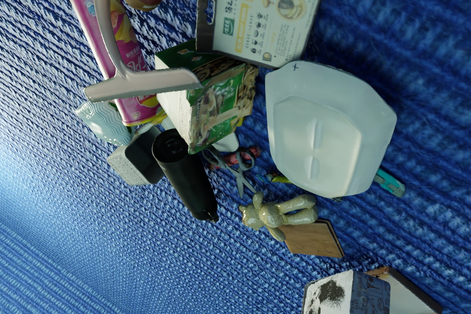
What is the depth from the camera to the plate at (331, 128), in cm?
52.1
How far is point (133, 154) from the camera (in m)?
0.763
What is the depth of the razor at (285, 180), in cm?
65.2
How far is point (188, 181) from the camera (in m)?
0.701
